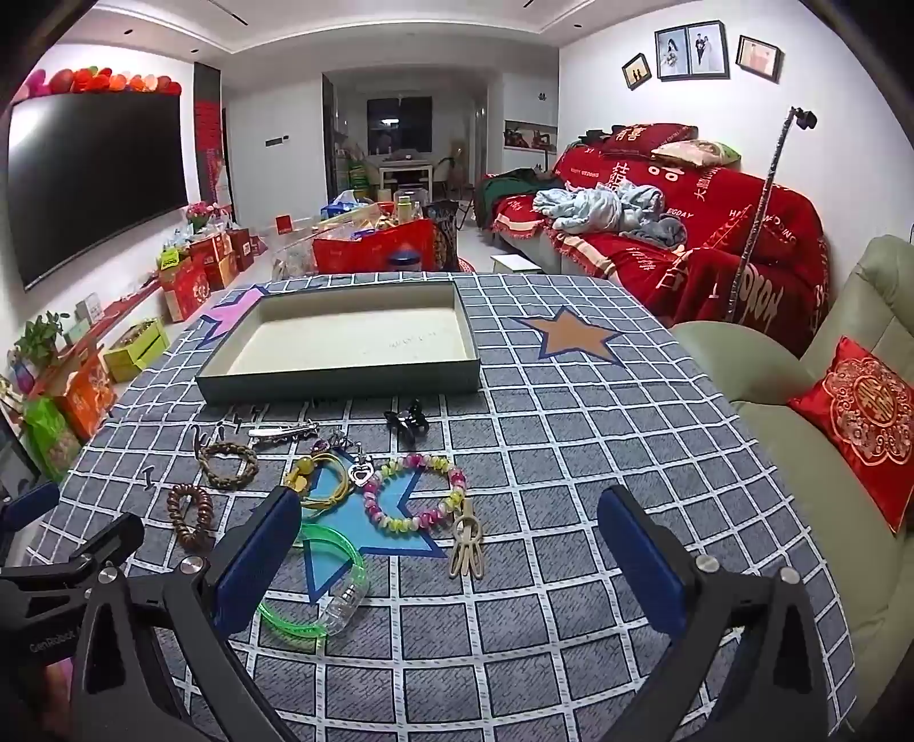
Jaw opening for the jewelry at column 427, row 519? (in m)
My estimate is 0.070 m.
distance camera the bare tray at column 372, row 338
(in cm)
I'd estimate 40.7 cm.
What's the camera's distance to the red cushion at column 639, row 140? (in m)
Depth: 1.463 m.
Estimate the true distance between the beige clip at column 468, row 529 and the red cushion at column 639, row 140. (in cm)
Just about 231.0 cm.
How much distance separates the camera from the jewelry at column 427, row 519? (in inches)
About 8.4 in.
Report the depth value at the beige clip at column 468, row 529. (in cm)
Looks like 21.3 cm.
